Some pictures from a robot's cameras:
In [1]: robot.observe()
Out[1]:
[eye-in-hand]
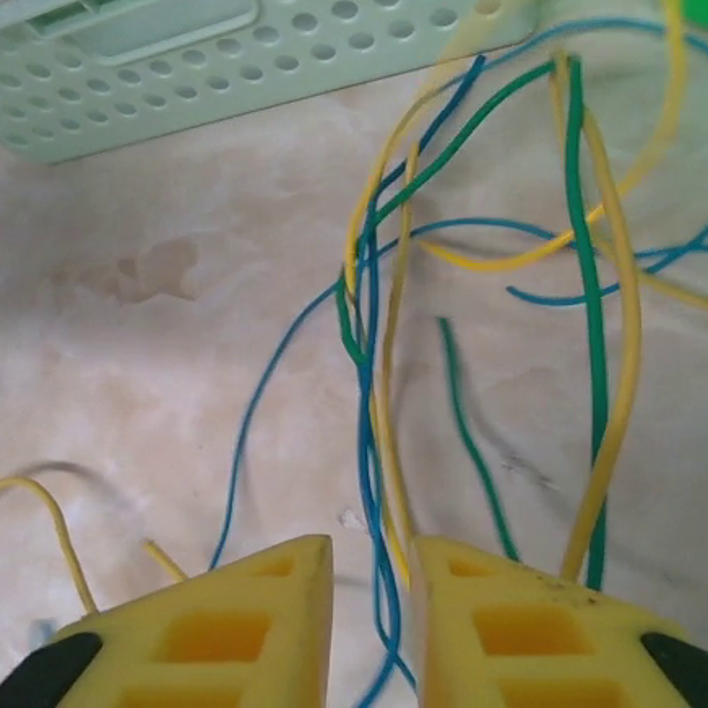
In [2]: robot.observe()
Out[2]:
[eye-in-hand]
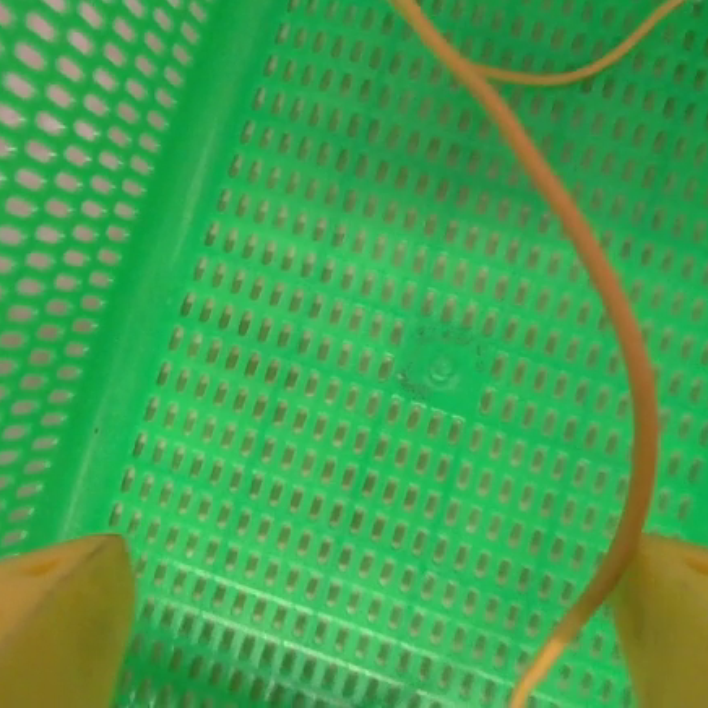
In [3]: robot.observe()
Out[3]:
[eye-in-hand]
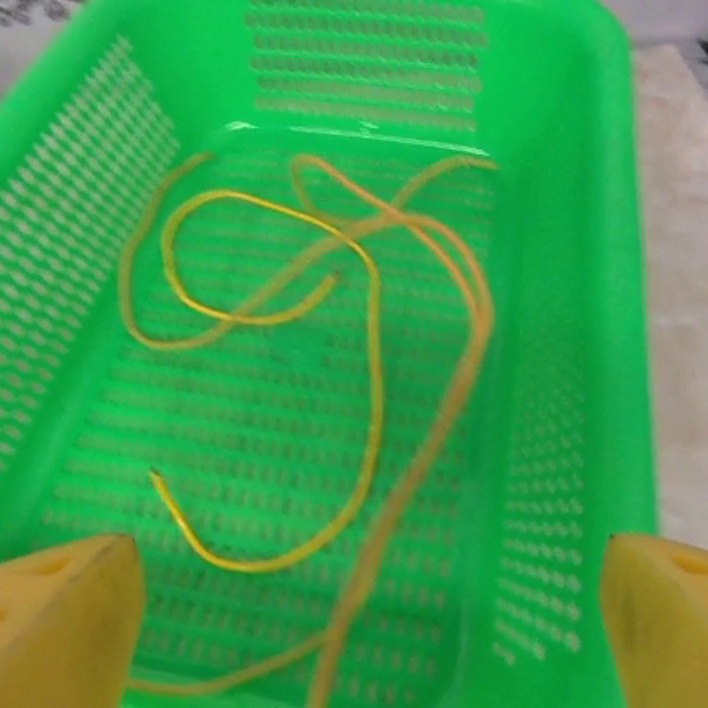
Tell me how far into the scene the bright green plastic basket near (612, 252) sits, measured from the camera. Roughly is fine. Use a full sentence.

The bright green plastic basket near (612, 252) appears at a camera distance of 8 inches.

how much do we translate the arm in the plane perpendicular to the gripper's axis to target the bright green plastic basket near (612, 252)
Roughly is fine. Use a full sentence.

Depth aside, aligning with the bright green plastic basket near (612, 252) needs a move of 3 inches right and 0 inches up.

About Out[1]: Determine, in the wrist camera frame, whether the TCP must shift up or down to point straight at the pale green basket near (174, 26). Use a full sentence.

In the camera picture, the vertical way to aim at the pale green basket near (174, 26) is up.

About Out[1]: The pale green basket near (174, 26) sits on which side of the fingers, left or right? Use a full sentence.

Compared with the jaws, the pale green basket near (174, 26) is off to the left.

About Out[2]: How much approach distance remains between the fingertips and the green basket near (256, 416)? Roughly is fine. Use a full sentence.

For the fingertips to be even with the green basket near (256, 416), the arm must advance 4 inches.

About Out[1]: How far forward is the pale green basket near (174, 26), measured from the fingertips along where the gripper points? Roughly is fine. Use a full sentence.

For the fingertips to be even with the pale green basket near (174, 26), the arm must advance 7 inches.

